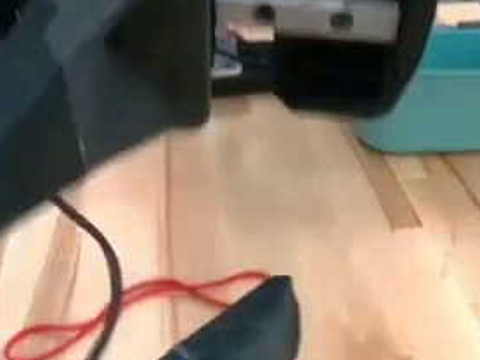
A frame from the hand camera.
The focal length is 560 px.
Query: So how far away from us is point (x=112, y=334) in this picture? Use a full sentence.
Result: Along the camera's viewing axis, point (x=112, y=334) is 0.318 m out.
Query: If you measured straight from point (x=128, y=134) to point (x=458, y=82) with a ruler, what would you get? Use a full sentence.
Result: The real-world distance between point (x=128, y=134) and point (x=458, y=82) is approximately 0.299 m.
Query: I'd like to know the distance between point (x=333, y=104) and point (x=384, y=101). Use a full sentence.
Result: A string stretched from point (x=333, y=104) to point (x=384, y=101) would measure 0.015 m.
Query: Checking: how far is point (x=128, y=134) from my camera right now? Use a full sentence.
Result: In this image, the depth of point (x=128, y=134) is roughly 0.142 m.
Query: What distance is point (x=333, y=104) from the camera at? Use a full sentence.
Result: The distance between the lens and point (x=333, y=104) is 0.167 m.
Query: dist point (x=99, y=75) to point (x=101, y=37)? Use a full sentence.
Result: The straight-line distance between point (x=99, y=75) and point (x=101, y=37) is 0.015 m.
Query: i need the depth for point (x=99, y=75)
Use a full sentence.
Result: From where the picture was taken, point (x=99, y=75) is about 0.130 m away.
